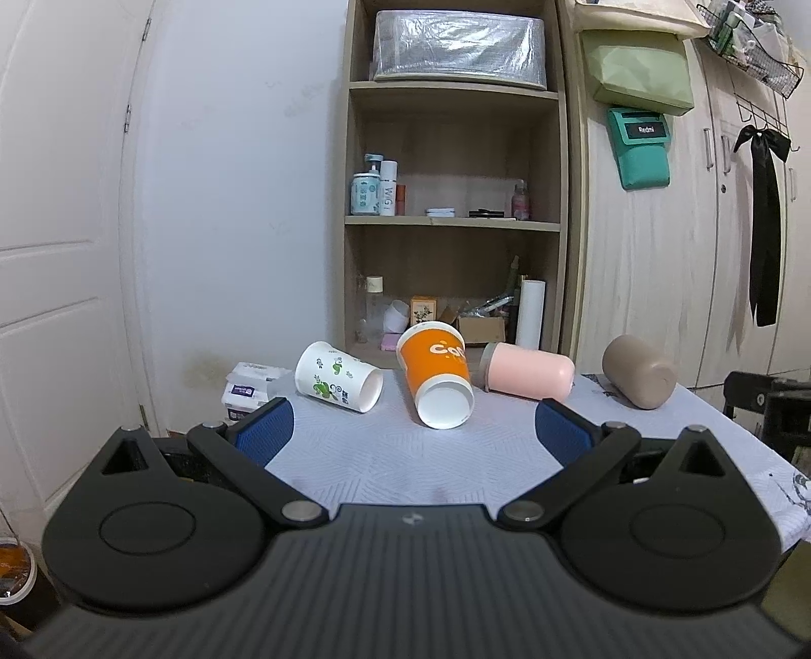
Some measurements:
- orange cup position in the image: (436,374)
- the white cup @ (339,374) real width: 6.1 centimetres.
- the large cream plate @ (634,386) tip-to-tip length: Not in view.
